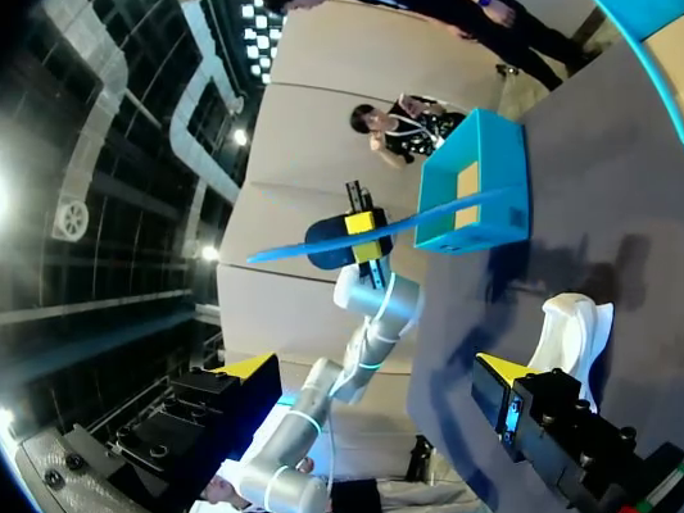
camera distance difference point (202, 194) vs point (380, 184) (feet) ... 11.3
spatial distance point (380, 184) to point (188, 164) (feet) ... 15.4
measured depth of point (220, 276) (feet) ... 5.7
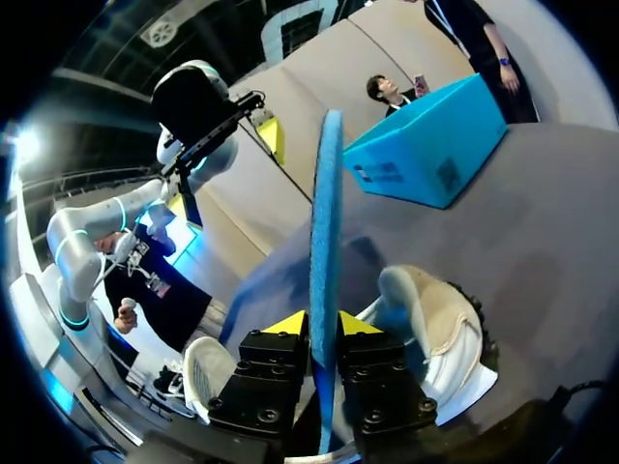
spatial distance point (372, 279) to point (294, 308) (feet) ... 0.6
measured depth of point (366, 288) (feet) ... 0.9
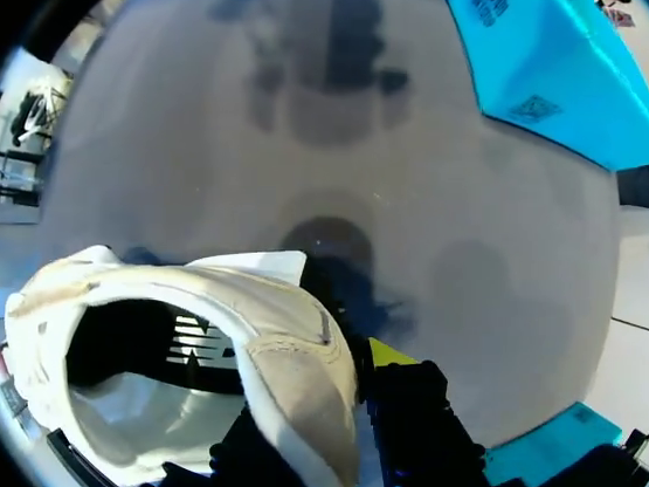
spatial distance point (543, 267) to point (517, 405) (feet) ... 0.6
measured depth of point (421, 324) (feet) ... 0.6
